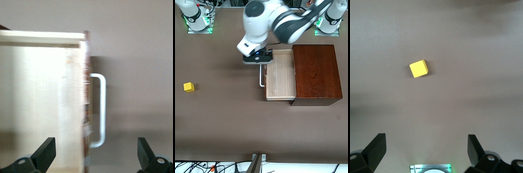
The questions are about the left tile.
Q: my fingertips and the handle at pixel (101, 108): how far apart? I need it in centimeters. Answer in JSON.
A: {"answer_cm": 28.6}
